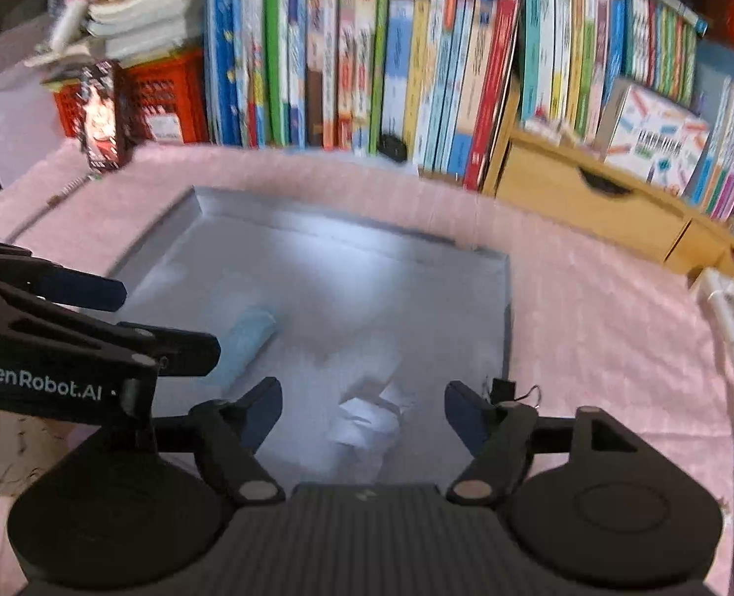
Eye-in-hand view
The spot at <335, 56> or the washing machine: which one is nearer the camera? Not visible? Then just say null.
null
Find the crumpled white tissue. Give the pixel, then the depth in meters. Not visible? Then just say null.
<366, 421>, 0.189 m
